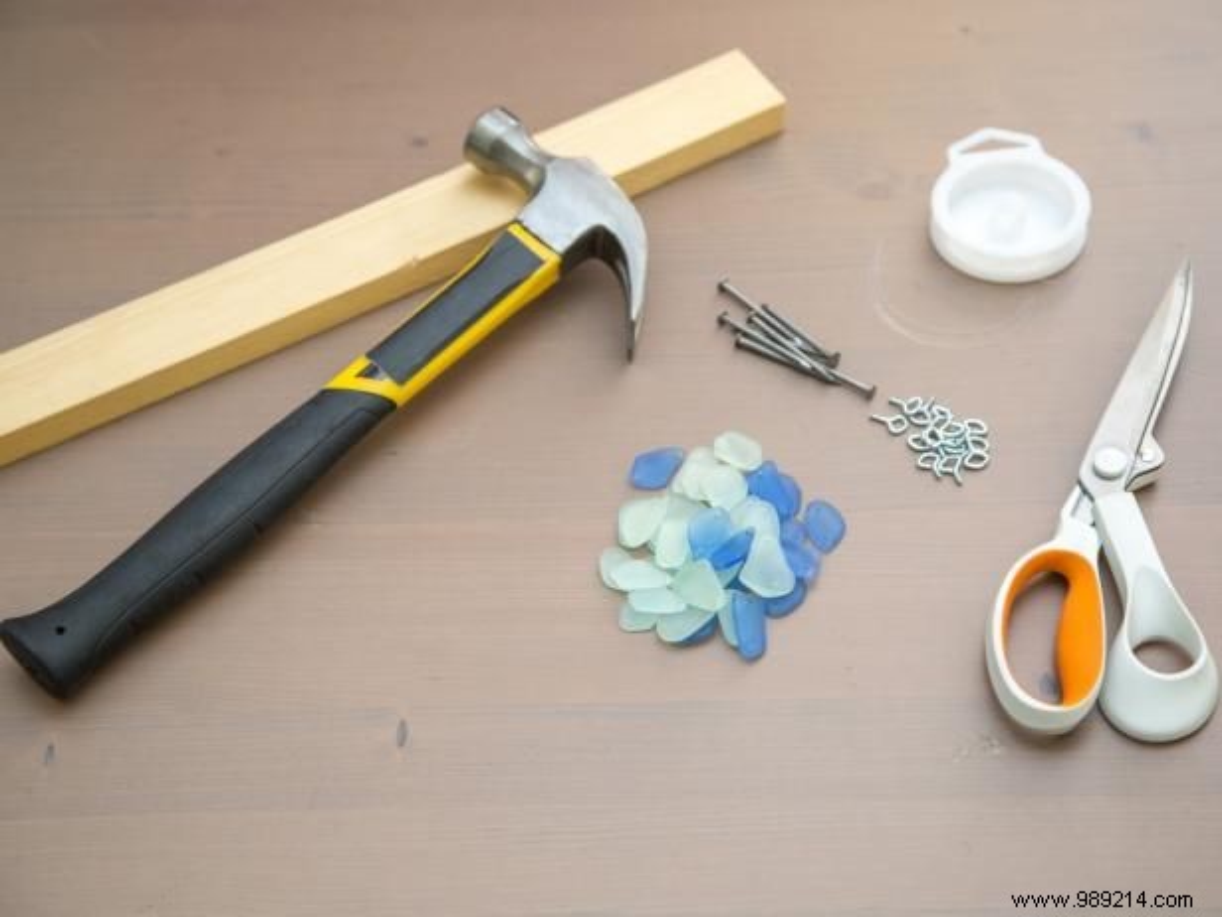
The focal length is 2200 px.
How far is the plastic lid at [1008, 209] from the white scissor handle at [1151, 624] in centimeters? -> Approximately 23.2 centimetres.
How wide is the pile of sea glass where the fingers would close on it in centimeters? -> Approximately 9.9 centimetres.
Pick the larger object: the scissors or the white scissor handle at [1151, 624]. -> The scissors.
